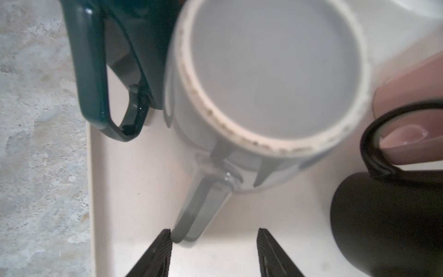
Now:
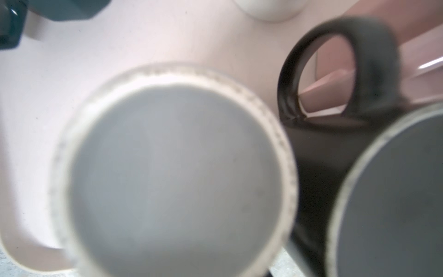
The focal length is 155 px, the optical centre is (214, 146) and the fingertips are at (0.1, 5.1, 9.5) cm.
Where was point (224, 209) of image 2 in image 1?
out of view
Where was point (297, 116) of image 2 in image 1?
[392, 172]
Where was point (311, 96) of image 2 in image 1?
[401, 152]
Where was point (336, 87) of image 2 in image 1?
[438, 144]
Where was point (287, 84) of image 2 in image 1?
[369, 145]
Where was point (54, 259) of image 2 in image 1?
out of view
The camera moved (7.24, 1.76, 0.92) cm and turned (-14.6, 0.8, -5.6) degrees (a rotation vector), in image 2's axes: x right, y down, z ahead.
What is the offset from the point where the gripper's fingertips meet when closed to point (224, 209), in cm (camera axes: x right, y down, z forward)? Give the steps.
Match in image 1: out of view, so can't triangulate
Estimated depth: about 6.5 cm
Right of the camera: about 0.4 cm
Down from the camera: about 2.4 cm
Offset = (right, down, depth) - fingertips = (0.4, 2.4, 6.5) - (0.1, 5.1, 9.5) = (0.3, -2.7, -3.0) cm
Would closing now pinch that exact spot? no
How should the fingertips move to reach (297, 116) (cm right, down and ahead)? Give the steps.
Match in image 1: (392, 172)
Lens distortion: small
Without the rotation = (392, 172) rotated by (14.6, -0.8, 5.6) degrees = (382, 149)
Shift in x = 382 - 297 = 85 px
Pixels from centre = 382 - 214 = 168 px
Depth = (focal length * move right - pixels from centre * move ahead) / shift = (155 * 7.24 - 168 * 0.92) / 85 = (1122.2 - 154.56) / 85 = 967.64 / 85 = 11.4 cm
Right of the camera = (x - centre x) * depth / focal length = (297 - 214) * 11.4 / 155 = 6.1 cm
Down from the camera = (y - centre y) * depth / focal length = (116 - 146) * 11.4 / 155 = -2.2 cm
Offset = (right, down, depth) - fingertips = (6.1, -2.2, 11.4) - (0.1, 5.1, 9.5) = (6.0, -7.3, 1.9) cm
Would closing now pinch that exact spot? no
